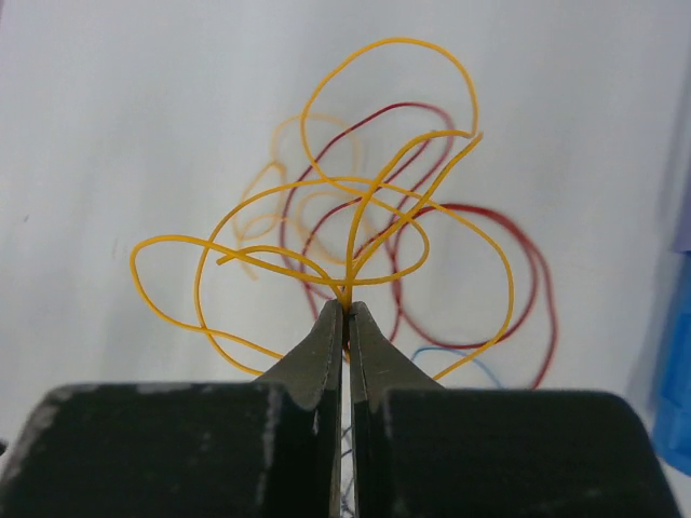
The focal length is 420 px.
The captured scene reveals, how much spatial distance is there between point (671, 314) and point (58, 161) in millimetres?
659

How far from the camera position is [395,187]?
402 millimetres

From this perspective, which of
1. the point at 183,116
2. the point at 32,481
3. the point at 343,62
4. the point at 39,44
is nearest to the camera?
the point at 32,481

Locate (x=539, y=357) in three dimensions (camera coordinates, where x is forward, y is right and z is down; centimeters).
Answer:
(37.0, 16.7, 8.5)

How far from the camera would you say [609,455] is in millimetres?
31

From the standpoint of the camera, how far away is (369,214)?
41.1 centimetres

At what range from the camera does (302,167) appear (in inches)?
16.87

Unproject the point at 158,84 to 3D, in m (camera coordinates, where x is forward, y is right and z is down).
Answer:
(0.473, -0.217, -0.200)

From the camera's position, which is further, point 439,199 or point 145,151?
point 145,151

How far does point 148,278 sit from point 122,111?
0.647 ft

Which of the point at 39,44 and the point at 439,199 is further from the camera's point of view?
the point at 39,44

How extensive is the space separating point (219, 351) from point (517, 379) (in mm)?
295

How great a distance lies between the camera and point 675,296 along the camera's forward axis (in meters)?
0.346

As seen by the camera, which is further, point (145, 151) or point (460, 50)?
point (145, 151)

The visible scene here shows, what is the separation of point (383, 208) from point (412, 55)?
0.151 m

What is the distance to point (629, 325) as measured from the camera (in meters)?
0.354

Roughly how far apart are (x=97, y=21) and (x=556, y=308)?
0.597m

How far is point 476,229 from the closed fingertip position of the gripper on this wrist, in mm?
268

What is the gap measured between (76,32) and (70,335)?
1.192ft

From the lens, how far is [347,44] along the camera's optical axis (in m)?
0.422

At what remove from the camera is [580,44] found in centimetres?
37.0

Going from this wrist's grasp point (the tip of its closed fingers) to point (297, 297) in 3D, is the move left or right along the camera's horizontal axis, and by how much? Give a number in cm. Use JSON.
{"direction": "left", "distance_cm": 5.2}

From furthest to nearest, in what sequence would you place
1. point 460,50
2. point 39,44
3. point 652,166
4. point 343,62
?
1. point 39,44
2. point 343,62
3. point 460,50
4. point 652,166

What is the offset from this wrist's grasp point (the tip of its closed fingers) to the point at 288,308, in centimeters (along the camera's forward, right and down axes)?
(27.8, -6.1, 3.0)

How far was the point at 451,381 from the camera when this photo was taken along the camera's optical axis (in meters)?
0.388

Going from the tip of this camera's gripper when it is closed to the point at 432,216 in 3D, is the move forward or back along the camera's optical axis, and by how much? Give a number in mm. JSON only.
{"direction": "forward", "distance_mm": 247}

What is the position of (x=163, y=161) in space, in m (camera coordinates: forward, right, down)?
(0.468, -0.208, -0.112)
